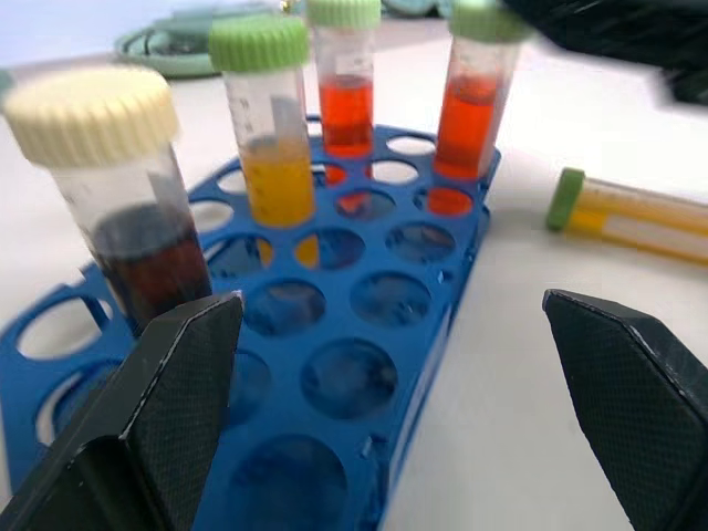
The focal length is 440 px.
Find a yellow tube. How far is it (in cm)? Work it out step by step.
Position in the image: (636, 217)
Opposite edges: (626, 246), (639, 189)
Size in pixels = sqrt((639 - 626)**2 + (246 - 189)**2) = 58 px
True size ~ 3.2 cm
Distance from the camera = focal length * true size / size in pixels = 440 * 3.2 / 58 = 24.3 cm
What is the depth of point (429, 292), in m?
0.149
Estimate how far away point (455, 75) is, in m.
0.183
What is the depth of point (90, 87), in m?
0.096
